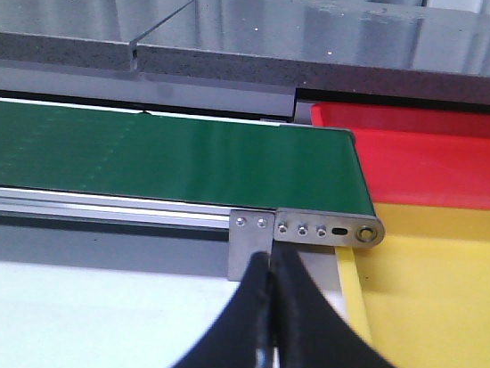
For the next grasp on the green conveyor located at (166, 161), shift left or shift right? Left.
After going 50 cm forward, am I still short of the green conveyor located at (166, 161)? No.
